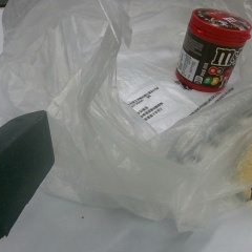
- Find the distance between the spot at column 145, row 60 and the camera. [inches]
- 11.7 in
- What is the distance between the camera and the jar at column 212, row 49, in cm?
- 22.5 cm
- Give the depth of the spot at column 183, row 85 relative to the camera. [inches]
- 10.5 in
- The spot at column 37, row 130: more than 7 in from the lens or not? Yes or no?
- no
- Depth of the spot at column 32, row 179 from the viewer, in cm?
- 7.6 cm
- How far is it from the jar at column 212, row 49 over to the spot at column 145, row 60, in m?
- 0.096 m
